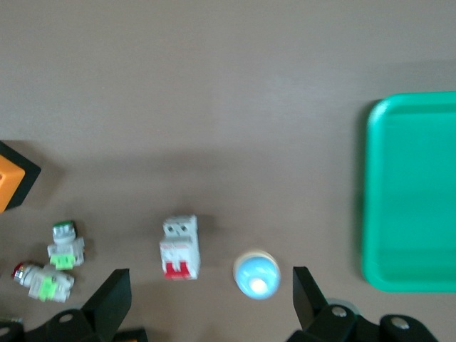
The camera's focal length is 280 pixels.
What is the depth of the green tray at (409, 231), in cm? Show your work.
True span ≈ 26.1 cm
Edge pixels: (408, 94), (408, 291)
Span in pixels = 291 − 94 = 197 px
Depth = focal length × true span ÷ span in pixels = 280 × 26.1 ÷ 197 = 37.1 cm
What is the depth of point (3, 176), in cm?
34.0
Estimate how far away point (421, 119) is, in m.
0.365
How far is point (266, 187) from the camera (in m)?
0.390
